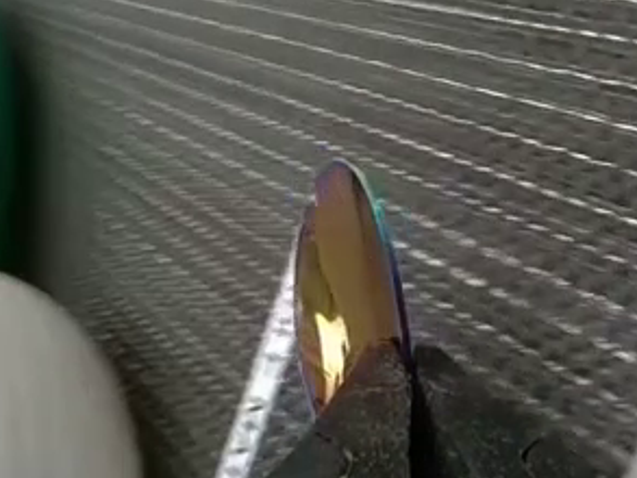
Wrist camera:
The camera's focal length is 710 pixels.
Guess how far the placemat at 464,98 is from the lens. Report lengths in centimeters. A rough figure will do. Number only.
16

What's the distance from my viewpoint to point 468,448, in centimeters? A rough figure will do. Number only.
7

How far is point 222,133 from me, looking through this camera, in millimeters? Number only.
229

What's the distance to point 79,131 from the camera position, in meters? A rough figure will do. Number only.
0.31

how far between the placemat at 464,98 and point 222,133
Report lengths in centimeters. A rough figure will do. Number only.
10

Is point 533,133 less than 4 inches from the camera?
nope

